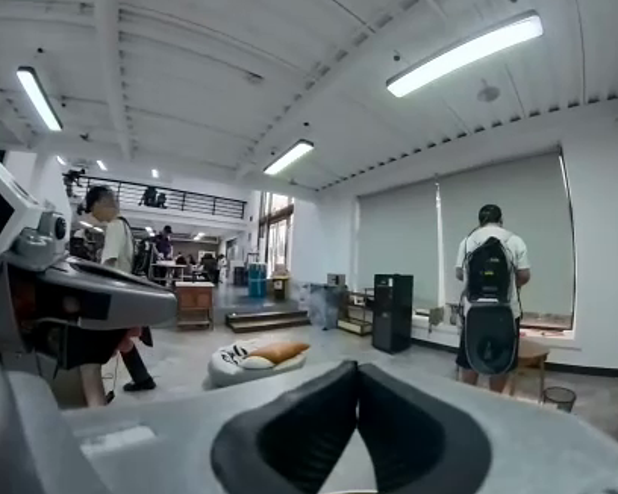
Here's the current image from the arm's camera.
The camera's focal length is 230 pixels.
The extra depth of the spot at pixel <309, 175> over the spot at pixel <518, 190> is 2.3 metres.
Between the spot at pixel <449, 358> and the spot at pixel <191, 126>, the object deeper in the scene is the spot at pixel <191, 126>.
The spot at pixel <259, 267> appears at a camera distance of 6.0 metres.
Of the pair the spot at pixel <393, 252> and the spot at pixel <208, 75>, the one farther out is the spot at pixel <393, 252>.
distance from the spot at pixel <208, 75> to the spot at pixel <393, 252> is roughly 3.5 metres
